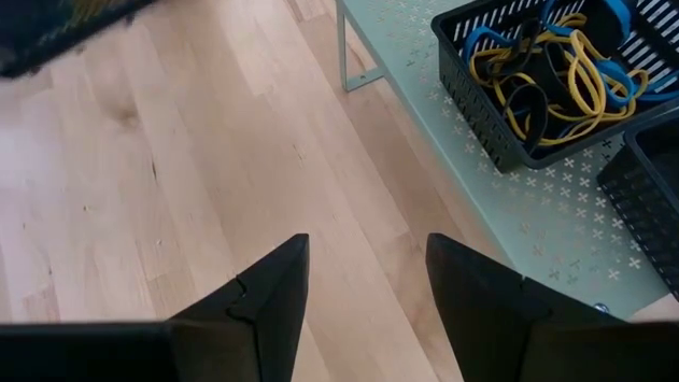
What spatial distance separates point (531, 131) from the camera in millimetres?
233

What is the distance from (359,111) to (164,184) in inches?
9.77

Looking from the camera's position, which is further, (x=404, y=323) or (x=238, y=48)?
(x=238, y=48)

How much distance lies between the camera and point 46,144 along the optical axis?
0.43m

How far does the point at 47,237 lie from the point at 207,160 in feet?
0.64

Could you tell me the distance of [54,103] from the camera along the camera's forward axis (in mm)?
450

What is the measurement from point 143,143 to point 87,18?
23.0 centimetres

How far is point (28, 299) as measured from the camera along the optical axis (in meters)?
0.37

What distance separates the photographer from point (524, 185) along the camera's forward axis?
0.23m

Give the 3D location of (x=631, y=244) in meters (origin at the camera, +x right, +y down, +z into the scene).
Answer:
(0.182, 0.034, 0.217)

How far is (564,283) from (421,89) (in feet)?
0.52

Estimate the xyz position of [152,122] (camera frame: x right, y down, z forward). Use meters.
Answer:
(-0.235, -0.086, 0.435)

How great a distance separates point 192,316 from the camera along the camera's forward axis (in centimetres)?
6.0

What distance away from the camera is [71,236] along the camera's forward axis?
0.39 metres

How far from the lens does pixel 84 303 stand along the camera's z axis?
1.210 feet

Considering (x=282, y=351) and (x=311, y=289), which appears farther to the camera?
(x=311, y=289)

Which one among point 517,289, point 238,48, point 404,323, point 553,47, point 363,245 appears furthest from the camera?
point 238,48

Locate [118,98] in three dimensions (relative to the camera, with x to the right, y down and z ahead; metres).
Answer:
(-0.285, -0.120, 0.448)

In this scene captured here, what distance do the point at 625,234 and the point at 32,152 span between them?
60.3cm

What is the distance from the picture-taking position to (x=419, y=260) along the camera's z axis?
369 mm

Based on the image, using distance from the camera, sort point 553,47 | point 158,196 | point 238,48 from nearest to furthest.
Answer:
point 553,47
point 158,196
point 238,48

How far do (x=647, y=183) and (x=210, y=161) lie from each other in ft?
1.29

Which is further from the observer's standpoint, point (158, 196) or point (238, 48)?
point (238, 48)
